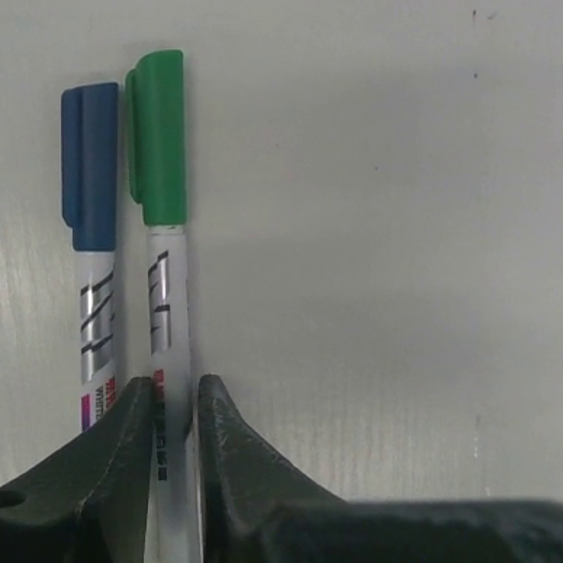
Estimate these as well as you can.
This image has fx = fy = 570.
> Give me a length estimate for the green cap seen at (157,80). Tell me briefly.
Roughly 1.6 inches at its longest.
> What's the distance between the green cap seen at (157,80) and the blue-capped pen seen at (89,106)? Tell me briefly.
Estimated: 0.7 inches.
